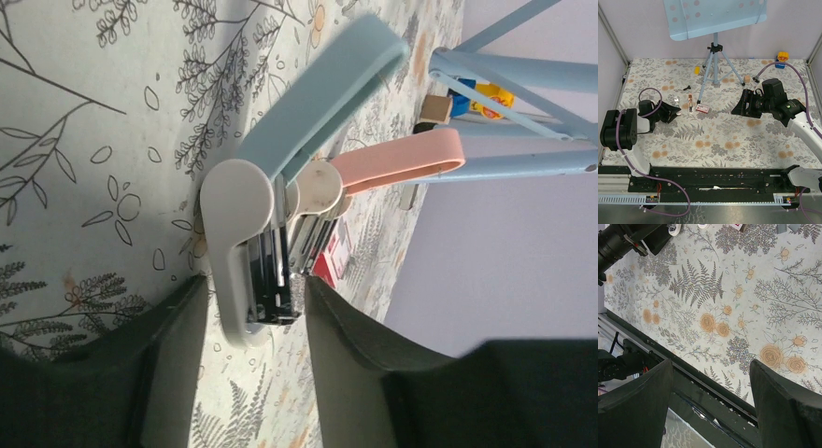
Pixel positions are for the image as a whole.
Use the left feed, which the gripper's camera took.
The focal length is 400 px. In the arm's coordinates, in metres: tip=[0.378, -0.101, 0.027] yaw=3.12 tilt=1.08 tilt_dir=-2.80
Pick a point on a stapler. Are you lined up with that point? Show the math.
Stapler: pixel (236, 200)
Spot straight below the gripper: (255, 278)
Offset right in the picture ≈ -0.007 m
Offset up in the picture ≈ 0.035 m
Picture right, in the arm's axes = (cos(yaw), sin(yaw)) = (cos(3.12), sin(3.12)) = (-1.000, 0.022)
Picture up, in the arm's axes = (-sin(yaw), cos(yaw)) = (-0.022, -1.000)
Move = offset right × picture right + offset up × picture up = -0.007 × (-1.000, 0.022) + 0.035 × (-0.022, -1.000) = (0.006, -0.035) m
Target = tip + move = (0.378, -0.101) + (0.006, -0.035) = (0.384, -0.136) m
Distance to move = √(0.006² + (-0.035)²) = 0.036 m
Lined up (within 0.02 m)? 0.036 ≥ 0.02, so no
